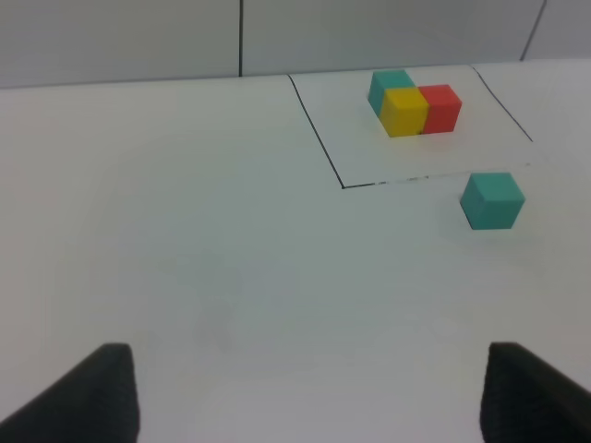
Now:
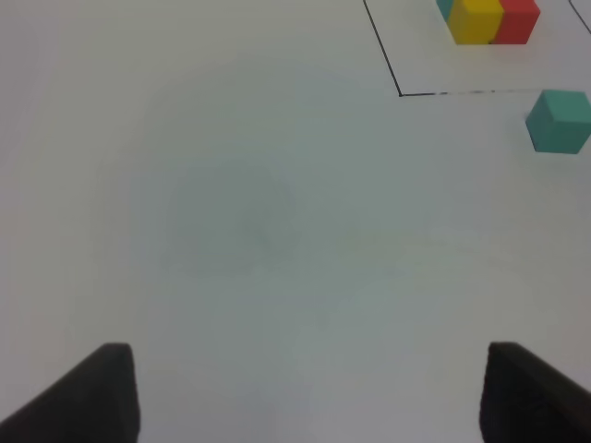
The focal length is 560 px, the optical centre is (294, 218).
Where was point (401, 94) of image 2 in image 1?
[343, 186]
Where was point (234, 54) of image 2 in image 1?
[183, 161]
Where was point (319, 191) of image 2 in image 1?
[273, 285]
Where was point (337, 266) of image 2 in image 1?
[296, 359]
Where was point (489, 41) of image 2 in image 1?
[419, 132]
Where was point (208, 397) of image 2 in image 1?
out of view
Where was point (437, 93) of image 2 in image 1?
[376, 183]
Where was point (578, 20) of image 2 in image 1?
[498, 107]
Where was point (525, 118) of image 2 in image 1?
[459, 199]
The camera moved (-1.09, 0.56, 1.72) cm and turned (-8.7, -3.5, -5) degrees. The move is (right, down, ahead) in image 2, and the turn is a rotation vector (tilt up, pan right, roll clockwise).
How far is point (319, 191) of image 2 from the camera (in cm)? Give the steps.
Match in image 1: (273, 285)
Lens distortion: small
Without the rotation = (273, 285) rotated by (8.7, 3.5, 5) degrees = (305, 199)
Disparity in x = 305 - 319 = -14 px
Pixels from centre = 305 - 294 = 11 px
Depth = (focal length * move right - pixels from centre * move ahead) / disparity = (560 * (-1.09) - 11 * 1.72) / (-14) = (-610.4 - 18.92) / (-14) = -629.32 / (-14) = 45.0 cm
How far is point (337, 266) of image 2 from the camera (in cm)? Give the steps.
Match in image 1: (296, 359)
Lens distortion: small
Without the rotation = (296, 359) rotated by (8.7, 3.5, 5) degrees = (321, 273)
Disparity in x = 321 - 337 = -16 px
Pixels from centre = 321 - 294 = 27 px
Depth = (focal length * move right - pixels from centre * move ahead) / disparity = (560 * (-1.09) - 27 * 1.72) / (-16) = (-610.4 - 46.44) / (-16) = -656.84 / (-16) = 41.1 cm
